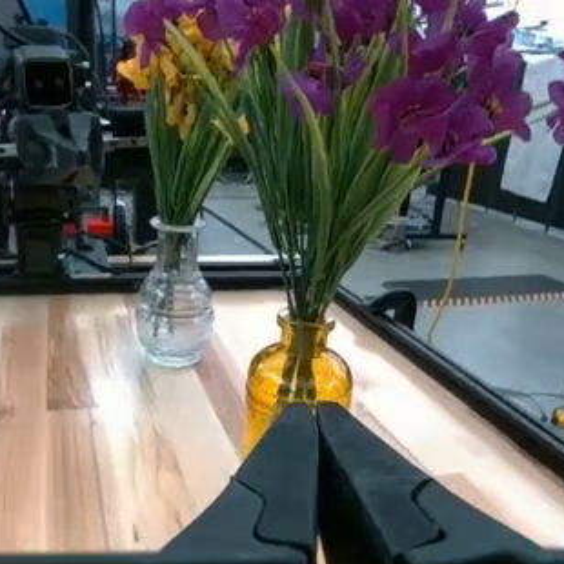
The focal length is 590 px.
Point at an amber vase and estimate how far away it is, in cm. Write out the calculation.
Pixel: (299, 373)
Edge pixels: (248, 383), (351, 390)
Size in pixels = √((351 − 248)² + (390 − 383)²) = 103 px
Real size ≈ 6.1 cm
Distance from the camera = focal length × real size / size in pixels = 590 × 6.1 / 103 = 34.9 cm
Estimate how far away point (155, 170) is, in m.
0.519
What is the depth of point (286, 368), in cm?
33.8
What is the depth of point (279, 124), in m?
0.285
